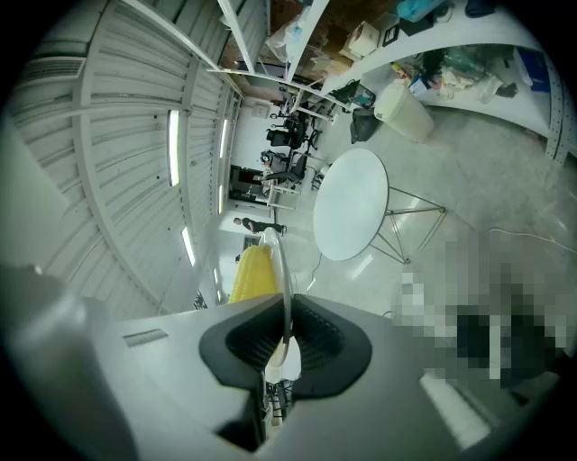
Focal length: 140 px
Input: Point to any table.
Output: (x=352, y=204)
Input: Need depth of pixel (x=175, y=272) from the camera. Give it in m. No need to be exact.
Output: Approximately 2.7 metres
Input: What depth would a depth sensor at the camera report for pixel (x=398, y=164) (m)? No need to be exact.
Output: Approximately 0.9 metres
